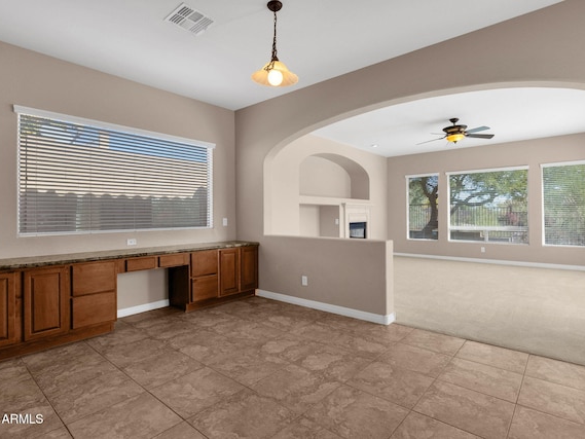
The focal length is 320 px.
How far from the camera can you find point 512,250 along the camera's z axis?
7541 millimetres

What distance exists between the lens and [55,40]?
3196 mm

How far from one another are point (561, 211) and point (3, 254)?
9.62 metres

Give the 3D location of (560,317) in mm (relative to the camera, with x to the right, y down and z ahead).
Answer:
(3213, 1168, 3774)

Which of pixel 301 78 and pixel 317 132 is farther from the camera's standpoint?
pixel 317 132

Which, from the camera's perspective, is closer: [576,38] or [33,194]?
[576,38]

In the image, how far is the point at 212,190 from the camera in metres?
4.99

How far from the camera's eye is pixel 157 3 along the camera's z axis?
2645mm

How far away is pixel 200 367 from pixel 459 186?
7.98m

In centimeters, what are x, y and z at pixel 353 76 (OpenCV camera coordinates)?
(73, -172, 383)

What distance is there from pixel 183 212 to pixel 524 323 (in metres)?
4.55

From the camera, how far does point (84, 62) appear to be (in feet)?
11.9

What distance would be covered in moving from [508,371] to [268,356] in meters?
1.96

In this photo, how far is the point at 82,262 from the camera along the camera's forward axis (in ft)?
10.7

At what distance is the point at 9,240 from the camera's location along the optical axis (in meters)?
3.26

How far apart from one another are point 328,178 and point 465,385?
6.14m

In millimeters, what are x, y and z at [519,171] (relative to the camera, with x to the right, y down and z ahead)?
(5360, -1141, 7449)

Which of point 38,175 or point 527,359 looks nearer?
point 527,359

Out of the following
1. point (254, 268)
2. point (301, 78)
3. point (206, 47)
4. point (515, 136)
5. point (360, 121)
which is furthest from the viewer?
point (515, 136)

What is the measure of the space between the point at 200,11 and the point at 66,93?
6.48ft

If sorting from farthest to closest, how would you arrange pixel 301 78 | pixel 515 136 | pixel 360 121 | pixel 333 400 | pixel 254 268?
pixel 515 136 > pixel 360 121 > pixel 254 268 > pixel 301 78 > pixel 333 400

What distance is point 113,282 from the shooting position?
3.47 metres

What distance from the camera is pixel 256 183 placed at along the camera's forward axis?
16.4 feet
